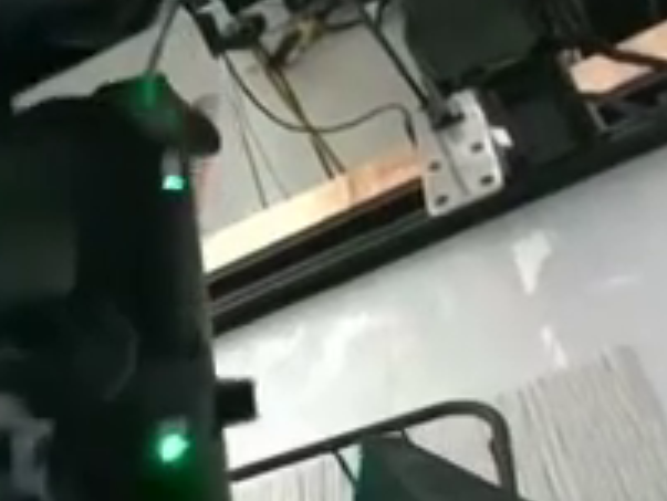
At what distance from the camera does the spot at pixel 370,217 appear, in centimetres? 78.5 centimetres
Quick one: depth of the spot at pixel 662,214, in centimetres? 64.0 centimetres
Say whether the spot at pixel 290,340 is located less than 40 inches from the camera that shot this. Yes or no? Yes
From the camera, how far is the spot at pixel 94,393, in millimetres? 201 millimetres
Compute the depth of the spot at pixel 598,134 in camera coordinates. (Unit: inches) 28.2 inches
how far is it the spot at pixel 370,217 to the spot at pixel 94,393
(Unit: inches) 23.2 inches
